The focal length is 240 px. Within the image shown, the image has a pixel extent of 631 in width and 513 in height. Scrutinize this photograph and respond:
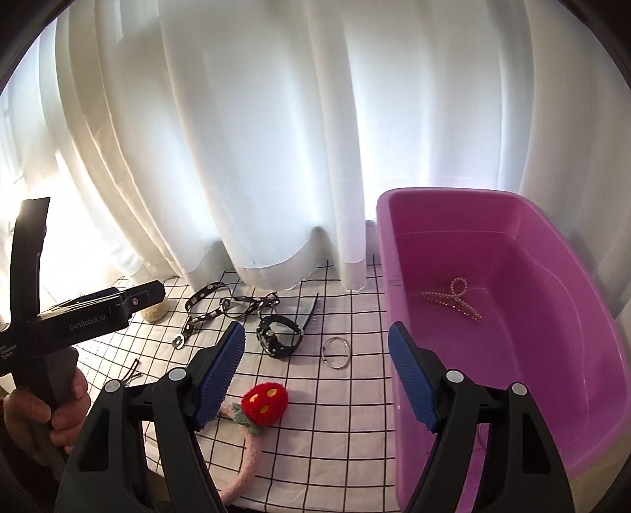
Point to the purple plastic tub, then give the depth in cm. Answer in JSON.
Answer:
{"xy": [389, 253], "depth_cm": 21.6}

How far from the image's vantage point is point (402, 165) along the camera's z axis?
0.328m

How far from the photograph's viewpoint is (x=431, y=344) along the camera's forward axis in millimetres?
325

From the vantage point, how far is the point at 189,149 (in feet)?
0.884

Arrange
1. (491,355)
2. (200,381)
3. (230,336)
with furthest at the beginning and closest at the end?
(491,355) > (230,336) > (200,381)

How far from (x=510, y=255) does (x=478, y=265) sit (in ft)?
0.203

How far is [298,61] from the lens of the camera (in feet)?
0.776

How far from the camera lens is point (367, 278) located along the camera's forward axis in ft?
1.457

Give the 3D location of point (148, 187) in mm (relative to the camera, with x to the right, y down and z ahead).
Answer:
(-279, -134, 315)

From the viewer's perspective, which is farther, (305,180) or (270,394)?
(305,180)

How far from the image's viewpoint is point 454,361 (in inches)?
11.68

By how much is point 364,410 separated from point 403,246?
23.7 cm

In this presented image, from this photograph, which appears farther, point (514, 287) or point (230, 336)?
point (514, 287)

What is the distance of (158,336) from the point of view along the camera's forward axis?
0.417 meters

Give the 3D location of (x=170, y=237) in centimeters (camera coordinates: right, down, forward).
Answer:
(-26.5, -5.6, 38.0)

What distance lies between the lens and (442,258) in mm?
348

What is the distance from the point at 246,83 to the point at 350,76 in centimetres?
13.0

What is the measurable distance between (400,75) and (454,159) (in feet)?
0.458
